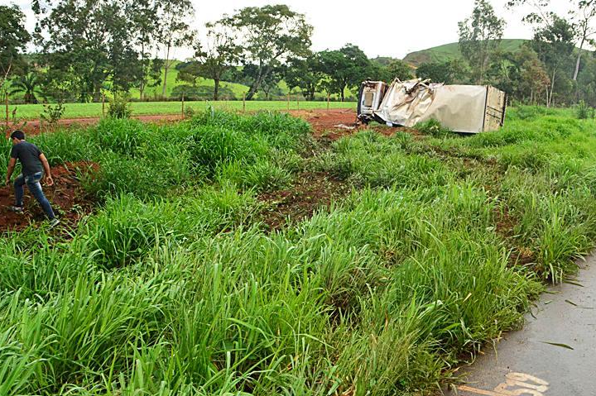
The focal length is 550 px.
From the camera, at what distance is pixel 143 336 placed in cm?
374

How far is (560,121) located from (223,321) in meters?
22.1

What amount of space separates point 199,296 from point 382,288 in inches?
67.6

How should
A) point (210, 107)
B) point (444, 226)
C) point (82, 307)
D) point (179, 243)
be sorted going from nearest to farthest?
point (82, 307)
point (179, 243)
point (444, 226)
point (210, 107)

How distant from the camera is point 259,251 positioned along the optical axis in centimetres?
500

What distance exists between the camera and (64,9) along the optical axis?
163 feet

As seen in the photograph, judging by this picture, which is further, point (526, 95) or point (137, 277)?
point (526, 95)

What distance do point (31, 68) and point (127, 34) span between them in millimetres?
11569

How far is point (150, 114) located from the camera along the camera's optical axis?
2857 cm

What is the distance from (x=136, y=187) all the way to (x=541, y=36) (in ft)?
190

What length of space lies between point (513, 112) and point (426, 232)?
91.4ft

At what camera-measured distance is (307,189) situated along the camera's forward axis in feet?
30.9

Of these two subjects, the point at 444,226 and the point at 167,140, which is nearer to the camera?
the point at 444,226

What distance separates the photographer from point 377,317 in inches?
168

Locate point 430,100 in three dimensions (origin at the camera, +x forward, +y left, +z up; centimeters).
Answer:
(1998, -487, 358)

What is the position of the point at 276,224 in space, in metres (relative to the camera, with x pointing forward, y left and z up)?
(7.36, 0.27, -0.35)

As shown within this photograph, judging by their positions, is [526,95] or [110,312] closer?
[110,312]

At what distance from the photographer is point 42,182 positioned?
8427mm

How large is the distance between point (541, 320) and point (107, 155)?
7.69m

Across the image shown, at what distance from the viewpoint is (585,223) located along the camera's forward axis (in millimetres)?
7655

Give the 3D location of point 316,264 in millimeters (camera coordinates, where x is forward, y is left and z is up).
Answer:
(4833, -166, -587)

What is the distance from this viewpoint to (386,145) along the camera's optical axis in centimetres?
1362

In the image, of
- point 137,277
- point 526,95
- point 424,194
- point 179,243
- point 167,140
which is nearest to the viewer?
point 137,277
